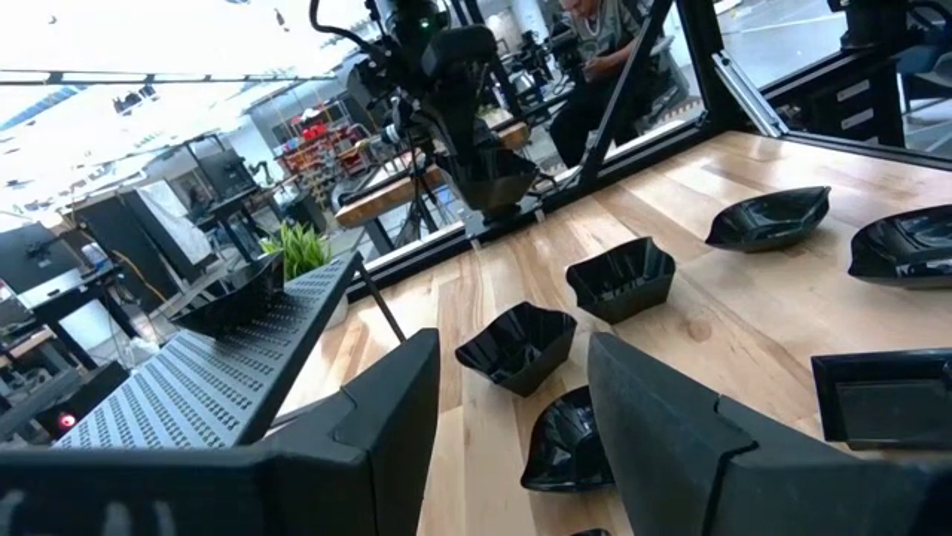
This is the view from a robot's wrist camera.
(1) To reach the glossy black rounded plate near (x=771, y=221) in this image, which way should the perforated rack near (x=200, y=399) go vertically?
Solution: Up
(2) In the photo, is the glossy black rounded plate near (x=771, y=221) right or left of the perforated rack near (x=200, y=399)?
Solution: Right
